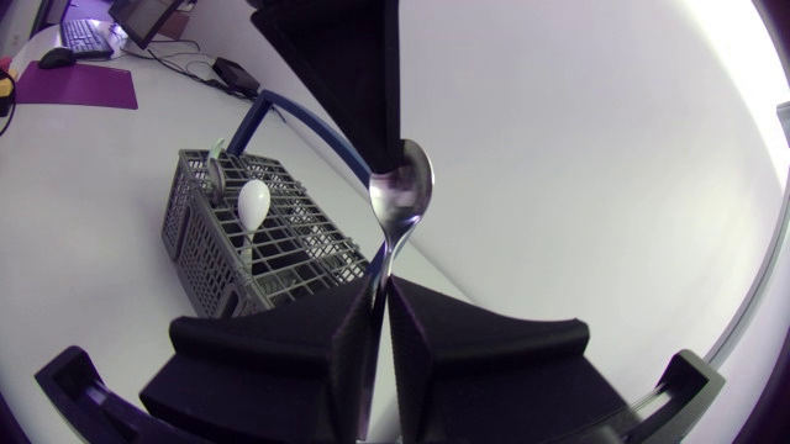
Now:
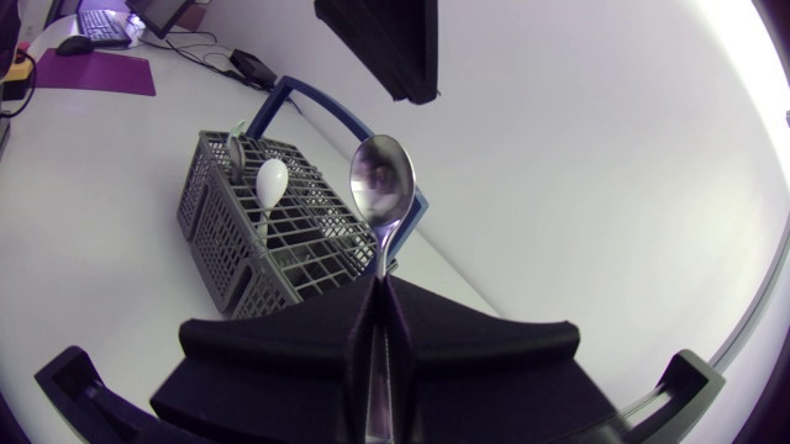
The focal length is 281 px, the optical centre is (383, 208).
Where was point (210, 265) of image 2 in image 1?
[196, 288]
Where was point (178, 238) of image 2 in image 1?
[163, 258]
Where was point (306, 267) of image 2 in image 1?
[292, 291]
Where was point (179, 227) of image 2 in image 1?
[164, 247]
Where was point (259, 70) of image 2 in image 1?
[242, 79]
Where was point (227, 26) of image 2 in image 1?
[210, 34]
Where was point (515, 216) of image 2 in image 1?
[503, 220]
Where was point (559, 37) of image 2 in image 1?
[545, 38]
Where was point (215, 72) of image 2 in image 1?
[198, 81]
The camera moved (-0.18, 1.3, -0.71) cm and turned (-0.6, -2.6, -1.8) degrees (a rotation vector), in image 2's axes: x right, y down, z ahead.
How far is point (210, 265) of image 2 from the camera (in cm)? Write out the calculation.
In image 1: (196, 288)
Lens distortion: too large to triangulate
Depth by eye ≈ 23.6 cm
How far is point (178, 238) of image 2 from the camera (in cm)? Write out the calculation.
In image 1: (163, 258)
Lens distortion: too large to triangulate
Depth by eye ≈ 26.1 cm
